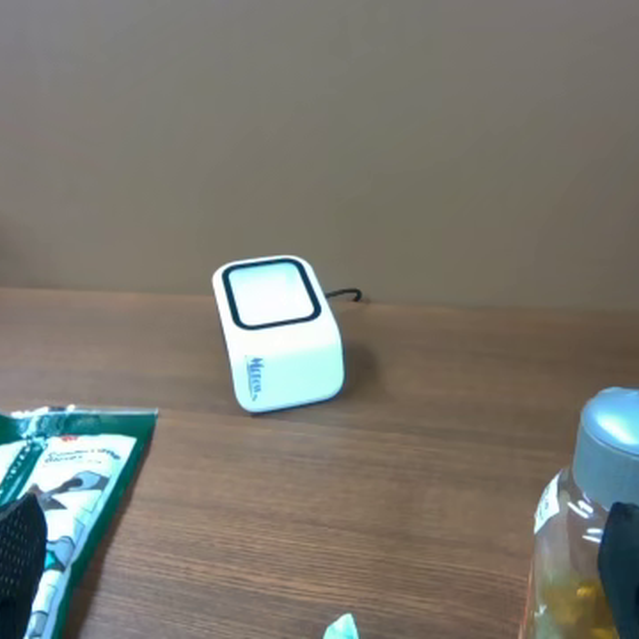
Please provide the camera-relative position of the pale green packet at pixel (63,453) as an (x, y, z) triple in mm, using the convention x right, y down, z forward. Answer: -176, 92, 389
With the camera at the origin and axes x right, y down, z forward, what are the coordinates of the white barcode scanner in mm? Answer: -34, 6, 448
